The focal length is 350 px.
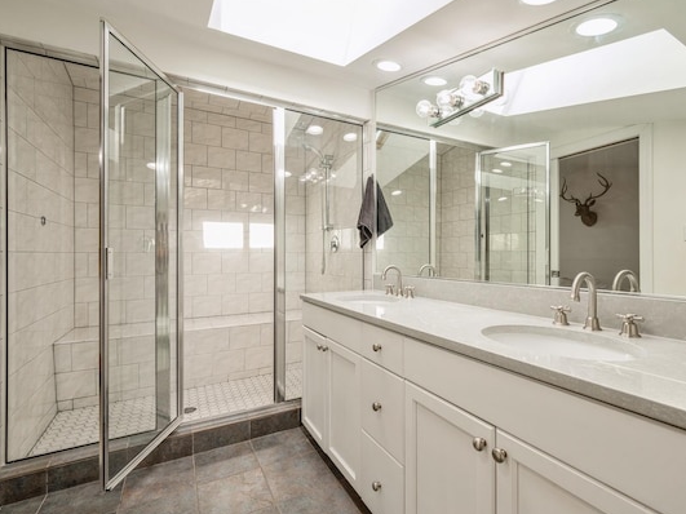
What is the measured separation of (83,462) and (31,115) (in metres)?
1.83

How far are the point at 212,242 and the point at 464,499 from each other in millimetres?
3031

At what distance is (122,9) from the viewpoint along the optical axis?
5.79 feet

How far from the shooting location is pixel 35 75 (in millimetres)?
2059

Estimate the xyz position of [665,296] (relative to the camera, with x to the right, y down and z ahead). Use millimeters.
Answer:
(1037, 126, 1070)

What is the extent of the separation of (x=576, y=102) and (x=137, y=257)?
7.07 feet

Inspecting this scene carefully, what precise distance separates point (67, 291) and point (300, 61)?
2.29 meters

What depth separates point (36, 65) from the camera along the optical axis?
6.72ft

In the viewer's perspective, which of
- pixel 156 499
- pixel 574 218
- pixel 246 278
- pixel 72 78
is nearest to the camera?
pixel 574 218

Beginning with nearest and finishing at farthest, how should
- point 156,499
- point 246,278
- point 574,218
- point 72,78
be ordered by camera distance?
1. point 574,218
2. point 156,499
3. point 72,78
4. point 246,278

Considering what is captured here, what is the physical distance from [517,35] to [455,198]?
796 mm

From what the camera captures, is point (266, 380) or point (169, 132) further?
point (266, 380)

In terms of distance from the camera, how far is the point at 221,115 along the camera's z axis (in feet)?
11.0

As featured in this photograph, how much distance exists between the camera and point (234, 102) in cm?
278

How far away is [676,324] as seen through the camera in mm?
1025

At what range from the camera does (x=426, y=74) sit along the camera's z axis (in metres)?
2.06

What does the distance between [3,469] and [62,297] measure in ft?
3.87

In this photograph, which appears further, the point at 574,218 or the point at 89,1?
the point at 89,1

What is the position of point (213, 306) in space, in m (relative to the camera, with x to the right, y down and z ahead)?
(-1.19, 0.46, 3.39)

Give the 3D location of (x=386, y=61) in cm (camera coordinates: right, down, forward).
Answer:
(26, -113, 203)

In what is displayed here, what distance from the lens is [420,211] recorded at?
217 cm

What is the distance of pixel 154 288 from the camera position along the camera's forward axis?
2.00 meters
